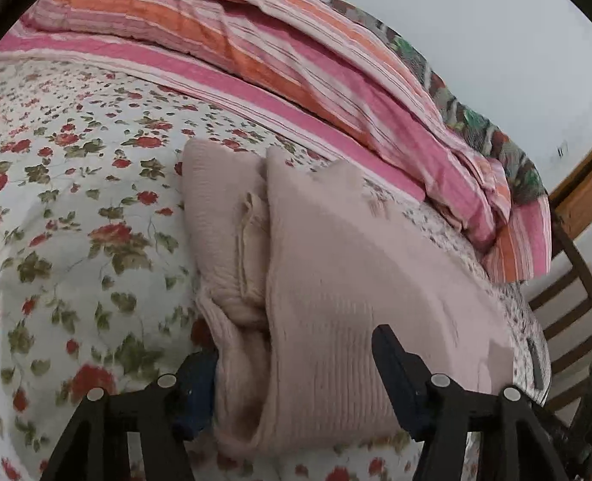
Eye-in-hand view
lens-to-pixel <325, 426> distance: 0.098 m
viewer distance to pixel <142, 393>: 0.064 m
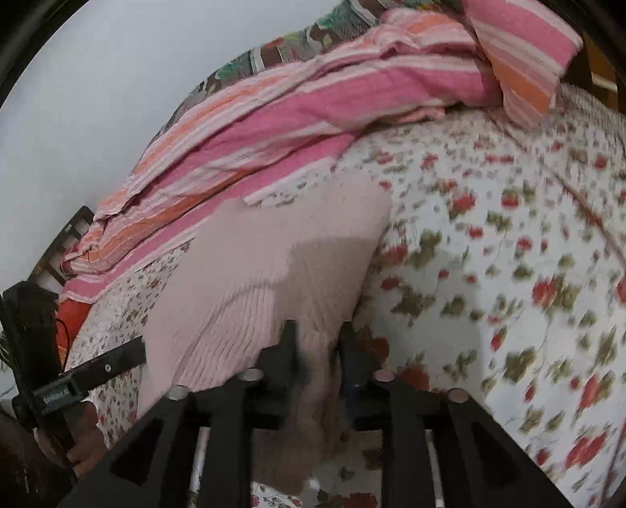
lens-to-pixel <369, 249> distance: 0.173 m
viewer distance to pixel <368, 157>: 0.336 m
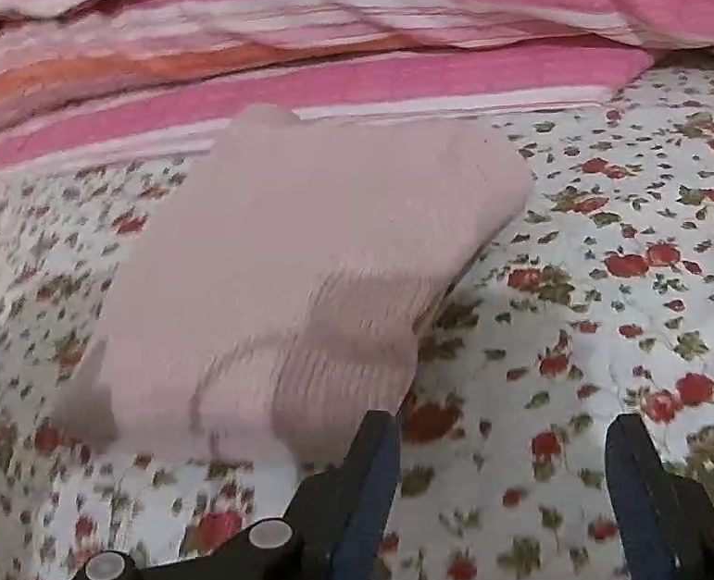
lens-to-pixel <252, 153> distance: 0.371 m
viewer distance to pixel <118, 546>: 0.232 m
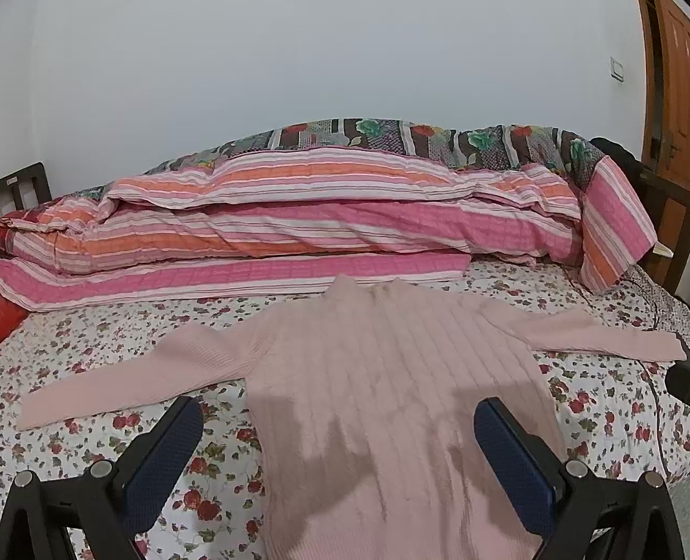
lens-to-pixel <464, 517> distance: 0.224 m
viewer distance to pixel <196, 219>: 0.586 m
